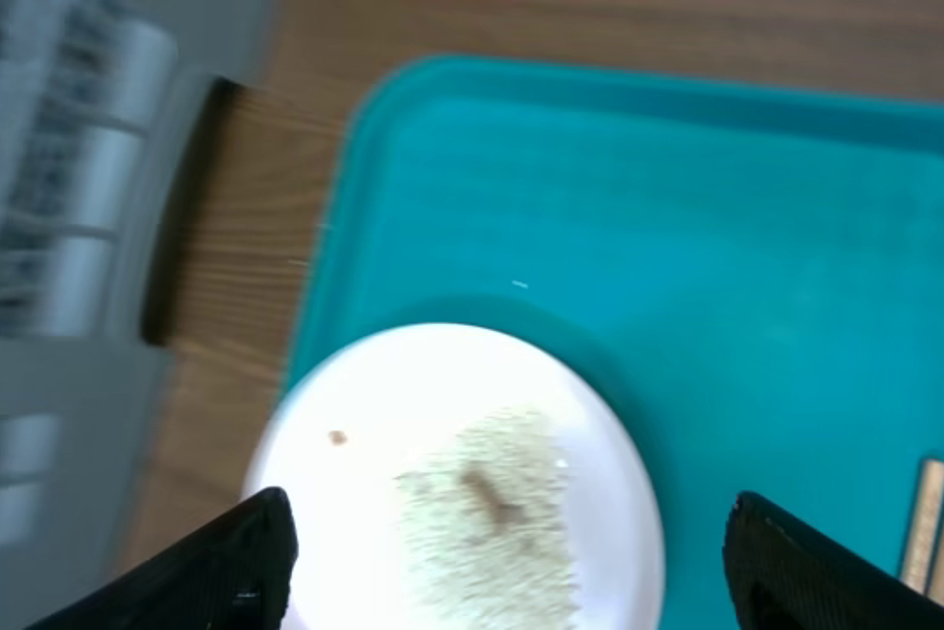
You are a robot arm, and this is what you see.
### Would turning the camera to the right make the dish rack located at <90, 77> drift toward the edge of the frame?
yes

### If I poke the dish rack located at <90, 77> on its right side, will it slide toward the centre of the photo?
no

